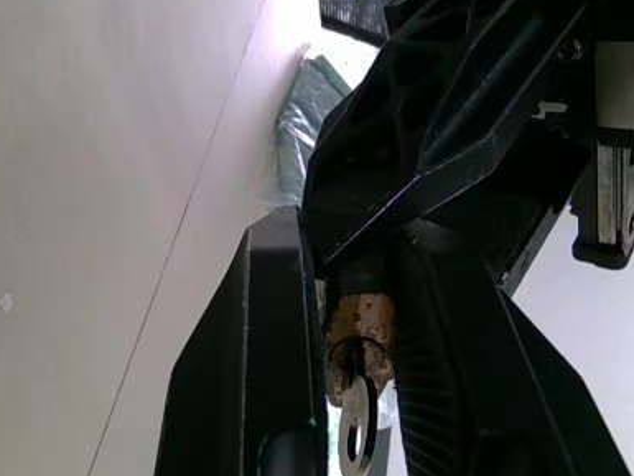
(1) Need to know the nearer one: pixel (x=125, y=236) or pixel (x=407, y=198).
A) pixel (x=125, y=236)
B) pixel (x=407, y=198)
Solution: B
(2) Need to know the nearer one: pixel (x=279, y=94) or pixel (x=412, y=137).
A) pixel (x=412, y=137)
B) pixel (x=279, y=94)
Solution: A
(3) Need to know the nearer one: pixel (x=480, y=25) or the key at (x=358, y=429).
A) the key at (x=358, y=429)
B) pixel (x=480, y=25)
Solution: A
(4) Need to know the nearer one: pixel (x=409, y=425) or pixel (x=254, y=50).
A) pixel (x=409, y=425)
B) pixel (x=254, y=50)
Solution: A
